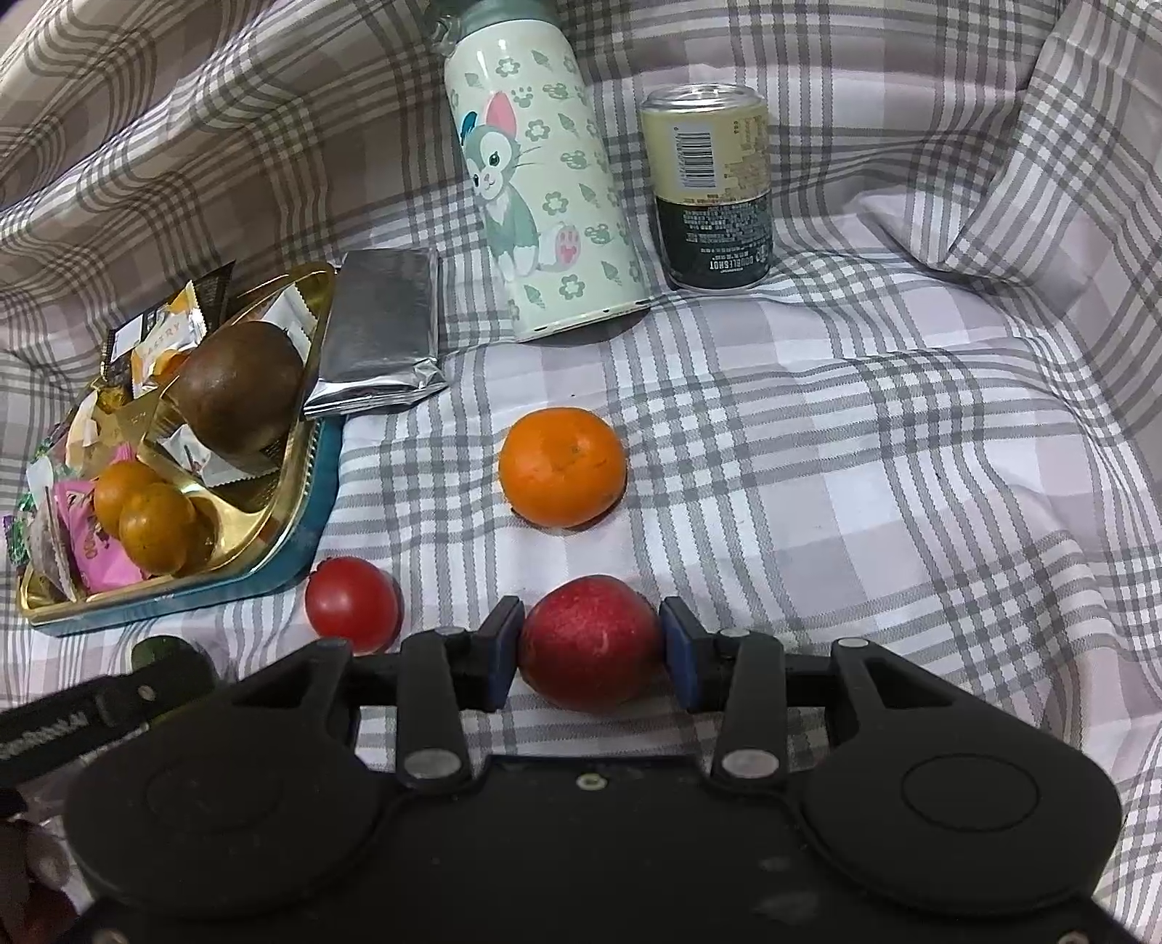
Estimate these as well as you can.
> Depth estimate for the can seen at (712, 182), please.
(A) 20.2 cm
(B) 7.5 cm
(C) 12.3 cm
A
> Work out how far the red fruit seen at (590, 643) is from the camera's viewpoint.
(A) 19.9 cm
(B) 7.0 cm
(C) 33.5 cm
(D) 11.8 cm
D
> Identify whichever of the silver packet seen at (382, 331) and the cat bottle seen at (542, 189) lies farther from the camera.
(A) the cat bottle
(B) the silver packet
B
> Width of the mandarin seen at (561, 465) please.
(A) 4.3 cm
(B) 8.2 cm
A
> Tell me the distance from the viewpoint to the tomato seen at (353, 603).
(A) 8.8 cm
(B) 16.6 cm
B
